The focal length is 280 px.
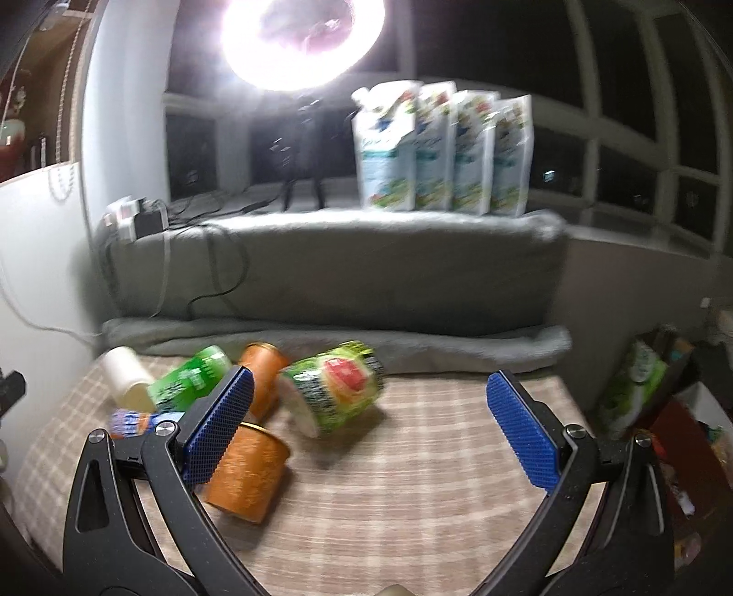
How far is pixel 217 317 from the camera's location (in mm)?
428

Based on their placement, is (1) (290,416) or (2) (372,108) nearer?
(1) (290,416)

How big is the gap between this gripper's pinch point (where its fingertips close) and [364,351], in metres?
0.20

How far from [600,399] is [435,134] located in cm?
70.4

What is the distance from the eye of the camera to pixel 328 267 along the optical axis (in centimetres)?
38.1

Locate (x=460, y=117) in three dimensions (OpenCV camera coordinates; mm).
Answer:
(155, -292, 397)

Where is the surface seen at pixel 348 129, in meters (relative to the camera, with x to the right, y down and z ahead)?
(-0.082, -0.649, 1.014)

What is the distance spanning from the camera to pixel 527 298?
0.38 m

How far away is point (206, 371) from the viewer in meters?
0.31

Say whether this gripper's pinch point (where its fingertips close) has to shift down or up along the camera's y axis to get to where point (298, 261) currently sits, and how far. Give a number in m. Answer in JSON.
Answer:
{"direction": "up", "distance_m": 0.076}

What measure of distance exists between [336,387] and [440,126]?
16.44 inches

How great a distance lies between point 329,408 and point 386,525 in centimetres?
13.4

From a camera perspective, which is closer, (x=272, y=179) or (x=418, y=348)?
(x=418, y=348)

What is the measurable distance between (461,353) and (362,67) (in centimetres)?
111.2

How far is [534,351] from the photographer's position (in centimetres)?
35.0

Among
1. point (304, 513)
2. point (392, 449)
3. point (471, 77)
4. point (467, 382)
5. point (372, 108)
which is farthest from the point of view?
point (471, 77)

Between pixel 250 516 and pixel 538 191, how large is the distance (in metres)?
1.37

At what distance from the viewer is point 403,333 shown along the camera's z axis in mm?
389

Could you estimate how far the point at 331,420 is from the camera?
0.26 meters

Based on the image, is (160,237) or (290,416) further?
(160,237)

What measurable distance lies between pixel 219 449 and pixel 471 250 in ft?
1.17

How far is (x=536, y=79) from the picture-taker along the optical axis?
81.6cm

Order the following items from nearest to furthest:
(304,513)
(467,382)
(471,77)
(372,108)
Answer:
(304,513) → (467,382) → (372,108) → (471,77)

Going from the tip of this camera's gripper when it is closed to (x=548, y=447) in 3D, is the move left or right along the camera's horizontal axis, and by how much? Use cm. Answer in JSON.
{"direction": "right", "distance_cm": 5.0}

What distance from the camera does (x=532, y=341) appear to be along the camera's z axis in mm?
373

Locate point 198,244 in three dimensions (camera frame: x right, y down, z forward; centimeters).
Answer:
(-26.2, -7.0, 37.4)

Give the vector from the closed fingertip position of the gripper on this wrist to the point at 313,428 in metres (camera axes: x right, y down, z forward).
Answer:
(-0.058, 0.104, 0.130)
